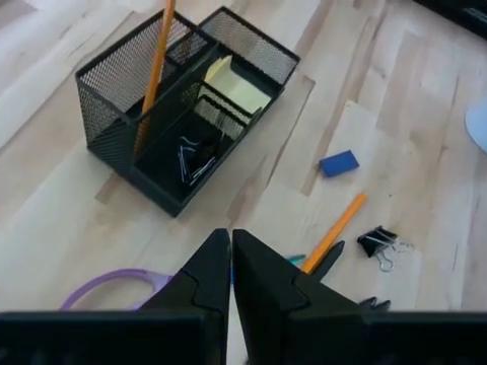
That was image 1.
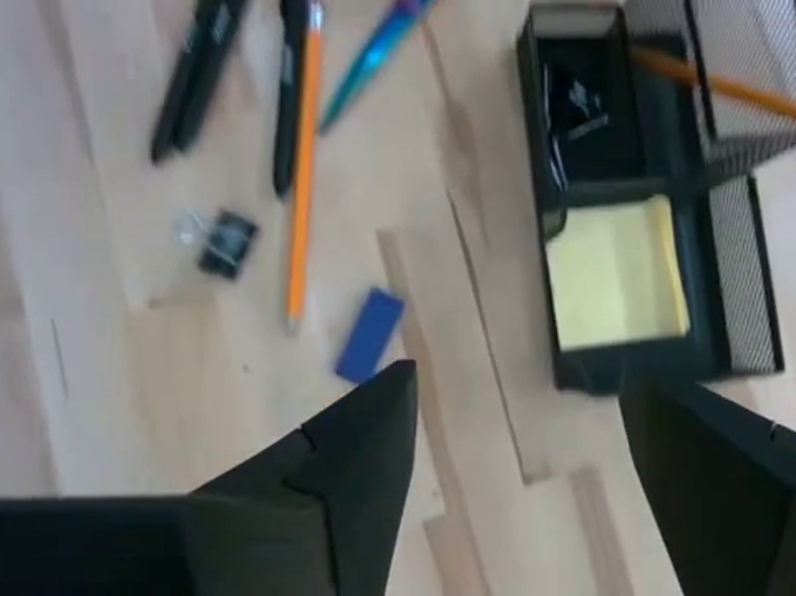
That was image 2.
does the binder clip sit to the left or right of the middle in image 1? right
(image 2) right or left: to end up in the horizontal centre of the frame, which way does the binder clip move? right
